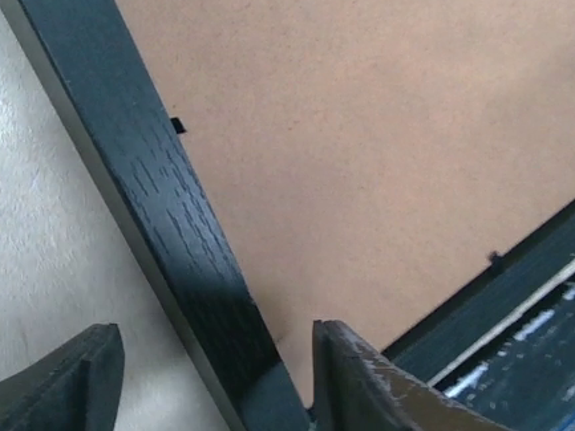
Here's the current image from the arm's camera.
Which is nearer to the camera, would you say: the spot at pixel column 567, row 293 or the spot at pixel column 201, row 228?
spot at pixel column 201, row 228
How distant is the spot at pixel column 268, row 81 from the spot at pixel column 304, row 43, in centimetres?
1.5
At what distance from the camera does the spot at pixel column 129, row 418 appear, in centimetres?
16.1
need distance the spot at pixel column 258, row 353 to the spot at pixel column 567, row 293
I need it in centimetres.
17.3
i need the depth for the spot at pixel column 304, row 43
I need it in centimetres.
15.1
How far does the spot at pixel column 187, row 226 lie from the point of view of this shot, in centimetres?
13.5
